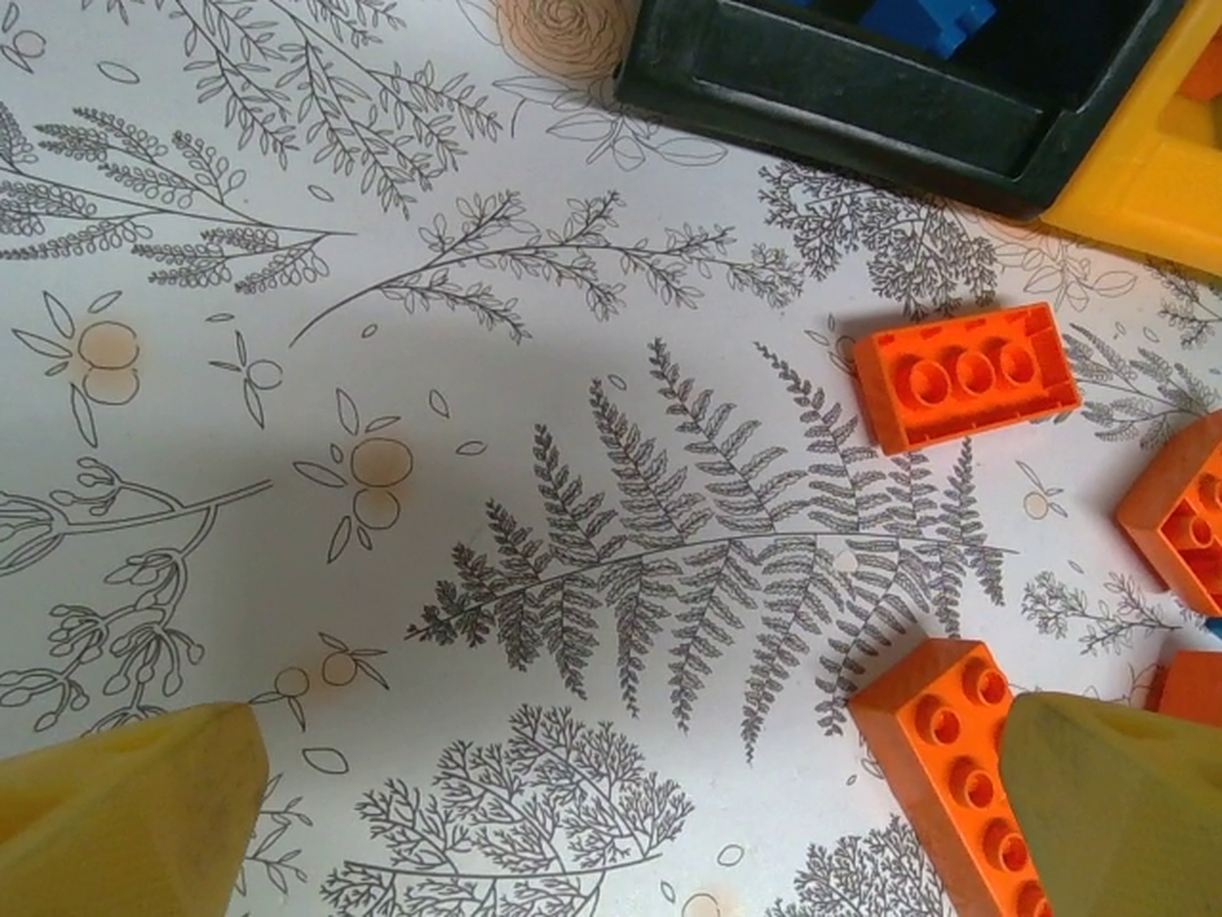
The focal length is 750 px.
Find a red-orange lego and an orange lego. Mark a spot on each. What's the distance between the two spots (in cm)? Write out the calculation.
Red-orange lego: pixel (1169, 511), depth: about 20.4 cm
Orange lego: pixel (957, 377), depth: about 19.8 cm
Offset in the image plane: about 7.2 cm
Depth offset = 20.4 - 19.8 = 0.6 cm
Straight-line distance = sqrt(offset in the image plane^2 + depth offset^2) = sqrt(7.2^2 + 0.6^2) = 7.2 cm
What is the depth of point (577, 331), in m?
0.181
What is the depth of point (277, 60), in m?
0.170
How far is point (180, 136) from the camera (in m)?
0.160
